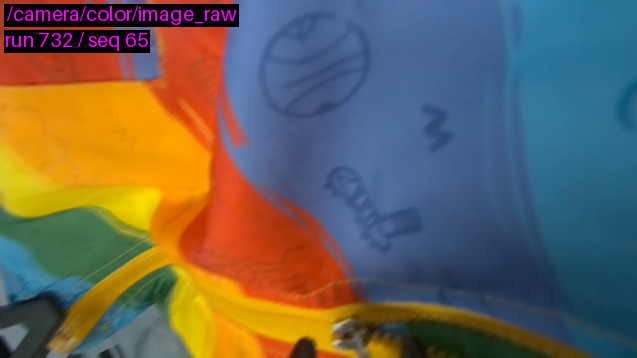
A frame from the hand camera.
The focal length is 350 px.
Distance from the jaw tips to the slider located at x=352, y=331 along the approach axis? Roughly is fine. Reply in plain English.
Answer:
For the fingertips to be even with the slider located at x=352, y=331, the arm must advance 6 mm.
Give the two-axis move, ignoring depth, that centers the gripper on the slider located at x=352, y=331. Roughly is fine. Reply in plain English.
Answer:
For a straight-on approach to the slider located at x=352, y=331, shift the end effector 1 mm right and 2 mm up.
